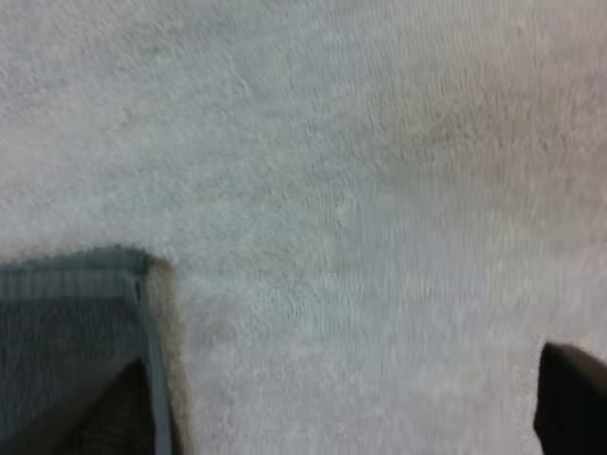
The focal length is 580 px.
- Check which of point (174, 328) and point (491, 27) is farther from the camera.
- point (174, 328)
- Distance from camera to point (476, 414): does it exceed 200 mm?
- yes
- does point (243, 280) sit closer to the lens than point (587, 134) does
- no
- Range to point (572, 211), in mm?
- around 260 mm
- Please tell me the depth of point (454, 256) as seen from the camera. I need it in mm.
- around 272 mm
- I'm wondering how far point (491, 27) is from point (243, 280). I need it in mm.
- around 170 mm
